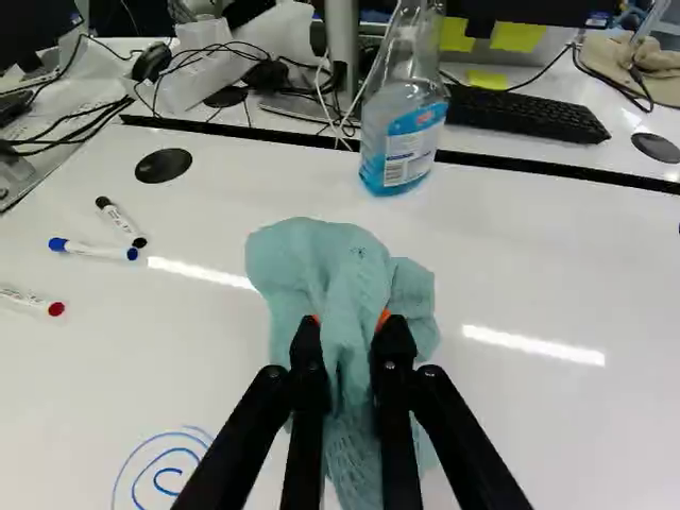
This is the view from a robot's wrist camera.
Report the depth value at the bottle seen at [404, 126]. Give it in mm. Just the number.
289
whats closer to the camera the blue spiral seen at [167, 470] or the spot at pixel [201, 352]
blue spiral seen at [167, 470]
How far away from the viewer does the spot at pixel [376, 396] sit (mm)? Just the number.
115
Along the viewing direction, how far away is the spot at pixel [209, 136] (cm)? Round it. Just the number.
46
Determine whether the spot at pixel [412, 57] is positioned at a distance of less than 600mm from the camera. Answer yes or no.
yes
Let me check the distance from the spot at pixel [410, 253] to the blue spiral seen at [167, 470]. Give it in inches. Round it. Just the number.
12
